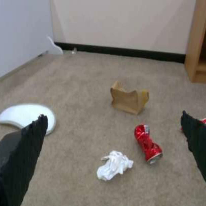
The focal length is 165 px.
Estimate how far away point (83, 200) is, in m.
0.45
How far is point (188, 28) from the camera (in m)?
1.21
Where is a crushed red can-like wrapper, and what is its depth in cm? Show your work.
Pixel: (148, 143)
Opposite edges: (138, 125), (155, 157)
Apparent span = √((155 - 138)² + (157 - 125)²) = 36 px
Actual span ≈ 12.0 cm
Depth = focal length · actual span / apparent span = 165 · 12.0 / 36 = 55.0 cm
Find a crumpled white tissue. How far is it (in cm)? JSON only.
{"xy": [114, 164], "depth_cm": 51.2}
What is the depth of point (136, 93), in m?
0.70
